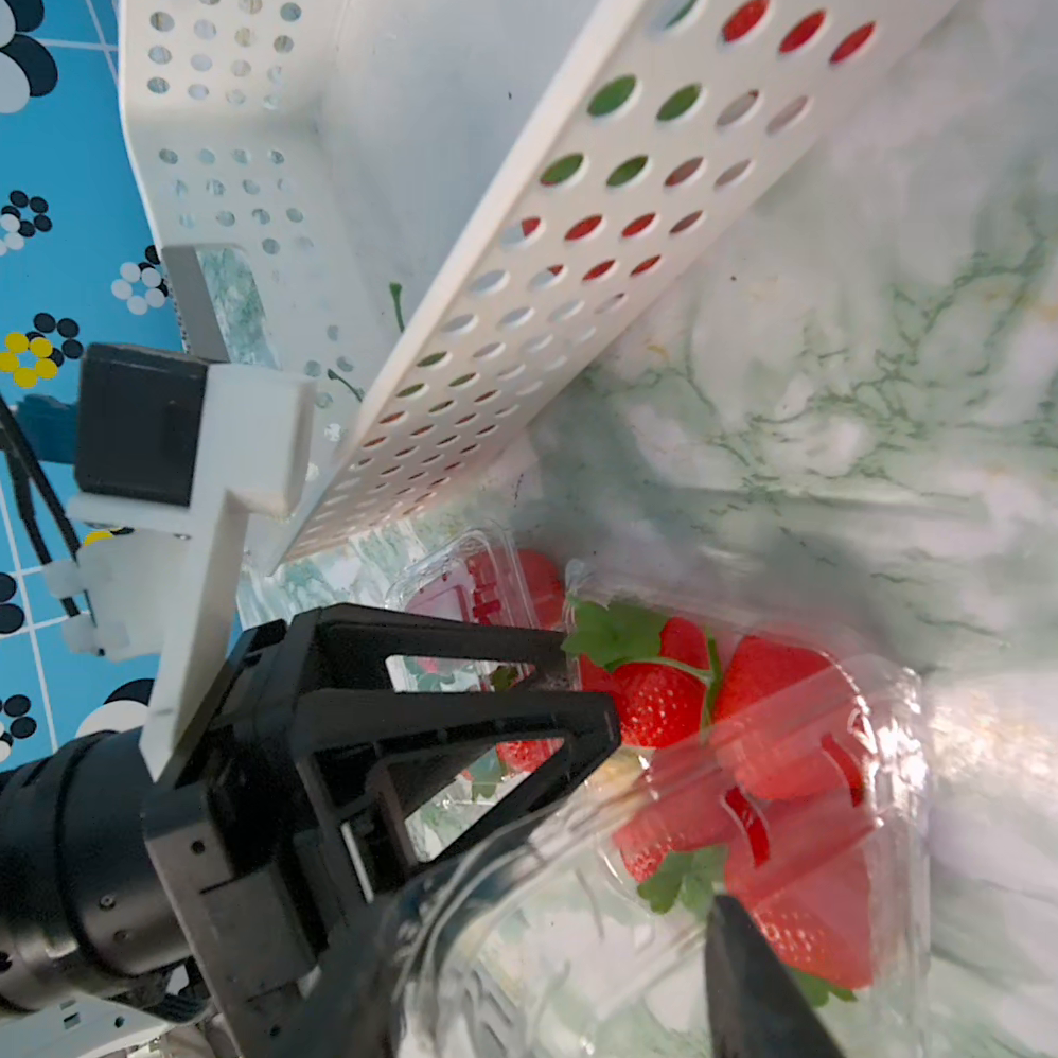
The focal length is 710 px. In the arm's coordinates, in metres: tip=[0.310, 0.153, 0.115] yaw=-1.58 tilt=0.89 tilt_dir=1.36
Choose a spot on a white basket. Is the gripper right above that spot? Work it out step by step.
White basket: pixel (370, 66)
Where the gripper would land: (878, 694)
Error right in the picture ≈ -0.224 m
Error up in the picture ≈ 0.155 m
Picture right, in the arm's axes = (cos(yaw), sin(yaw)) = (cos(-1.58), sin(-1.58)) = (-0.009, -1.000)
Picture up, in the arm's axes = (-sin(yaw), cos(yaw)) = (1.000, -0.009)
Move = error right × picture right + error up × picture up = -0.224 × (-0.009, -1.000) + 0.155 × (1.000, -0.009) = (0.157, 0.223) m
Goal = tip + move = (0.310, 0.153) + (0.157, 0.223) = (0.467, 0.376) m
Distance to move = √(0.157² + 0.223²) = 0.273 m
Lined up (within 0.02 m)? 0.273 ≥ 0.02, so no
